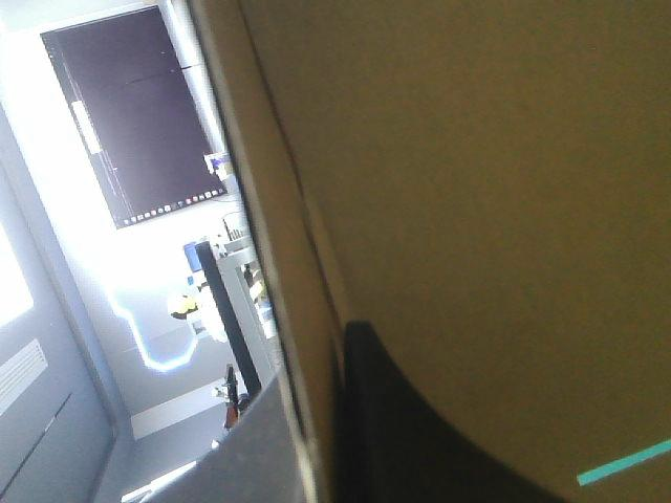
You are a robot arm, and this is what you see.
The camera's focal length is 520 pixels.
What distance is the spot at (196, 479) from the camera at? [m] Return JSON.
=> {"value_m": 0.06}
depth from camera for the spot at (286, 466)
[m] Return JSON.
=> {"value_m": 0.07}
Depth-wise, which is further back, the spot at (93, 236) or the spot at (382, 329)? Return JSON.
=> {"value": "spot at (93, 236)"}
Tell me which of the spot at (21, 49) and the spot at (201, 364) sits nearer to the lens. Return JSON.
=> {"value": "spot at (21, 49)"}
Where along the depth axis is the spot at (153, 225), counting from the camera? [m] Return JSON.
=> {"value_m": 4.59}
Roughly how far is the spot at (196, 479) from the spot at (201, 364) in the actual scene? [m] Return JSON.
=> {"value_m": 5.19}
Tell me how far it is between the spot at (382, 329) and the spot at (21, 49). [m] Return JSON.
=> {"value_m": 4.84}
